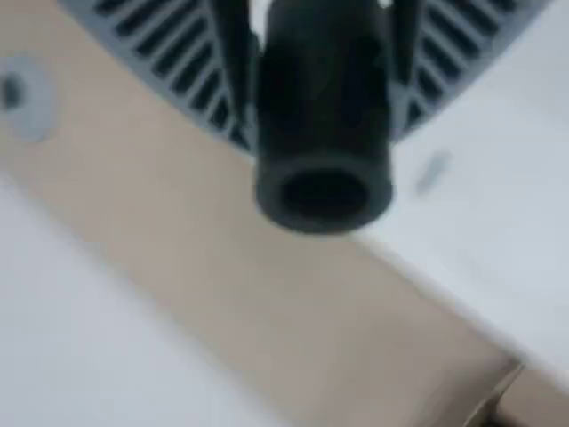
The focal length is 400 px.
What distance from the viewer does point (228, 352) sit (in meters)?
0.342

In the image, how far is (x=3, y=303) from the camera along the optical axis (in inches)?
11.84

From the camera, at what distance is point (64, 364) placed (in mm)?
304

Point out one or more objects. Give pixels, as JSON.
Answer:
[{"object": "black sleeve", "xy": [324, 142]}]

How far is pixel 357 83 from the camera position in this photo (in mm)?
87

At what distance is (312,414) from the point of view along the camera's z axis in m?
0.349

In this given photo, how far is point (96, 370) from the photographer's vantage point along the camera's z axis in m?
0.309

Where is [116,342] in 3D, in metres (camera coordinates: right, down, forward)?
(-0.142, 0.102, 0.319)

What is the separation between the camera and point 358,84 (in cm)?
8.7

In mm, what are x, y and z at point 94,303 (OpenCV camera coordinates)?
(-159, 72, 321)

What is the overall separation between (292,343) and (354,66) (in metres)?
0.311

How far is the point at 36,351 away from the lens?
300 mm

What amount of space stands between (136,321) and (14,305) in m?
0.088

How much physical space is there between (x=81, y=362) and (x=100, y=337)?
0.070ft

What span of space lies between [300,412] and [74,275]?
21.9 cm
